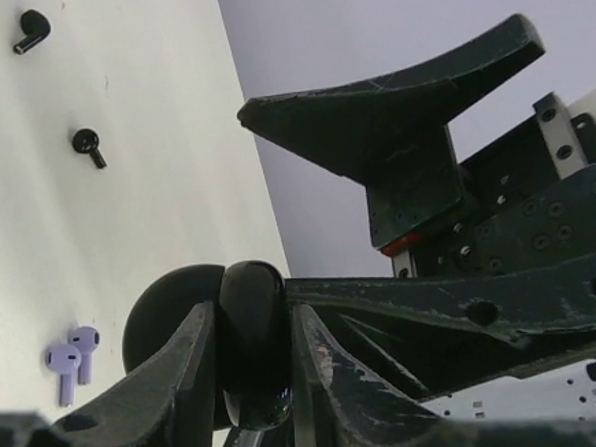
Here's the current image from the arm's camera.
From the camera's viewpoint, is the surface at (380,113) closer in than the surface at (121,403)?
no
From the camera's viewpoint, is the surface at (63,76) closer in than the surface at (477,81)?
no
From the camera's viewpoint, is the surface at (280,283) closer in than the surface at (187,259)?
yes
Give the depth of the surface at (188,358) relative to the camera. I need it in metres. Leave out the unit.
0.100
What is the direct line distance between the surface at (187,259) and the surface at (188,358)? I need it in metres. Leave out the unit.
0.362
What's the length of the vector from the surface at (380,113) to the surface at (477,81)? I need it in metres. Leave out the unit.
0.040
